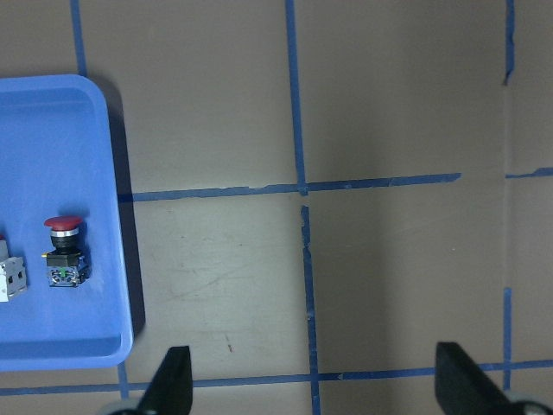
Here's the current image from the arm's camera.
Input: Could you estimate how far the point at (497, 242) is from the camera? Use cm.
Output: Approx. 47.9 centimetres.
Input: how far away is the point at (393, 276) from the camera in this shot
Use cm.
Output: Approx. 48.5 centimetres.
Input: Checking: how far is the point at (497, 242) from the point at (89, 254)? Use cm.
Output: Approx. 49.1 centimetres.
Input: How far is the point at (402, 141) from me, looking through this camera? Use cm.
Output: Approx. 46.4 centimetres.
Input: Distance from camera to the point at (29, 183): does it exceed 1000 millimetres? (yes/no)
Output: No.
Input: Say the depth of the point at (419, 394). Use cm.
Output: Approx. 50.6 centimetres.
